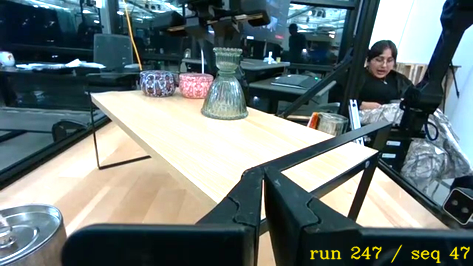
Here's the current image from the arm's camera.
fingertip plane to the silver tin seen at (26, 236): 0.058m
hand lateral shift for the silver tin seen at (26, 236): Left 0.185m
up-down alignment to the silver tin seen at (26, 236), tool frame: Down 0.090m
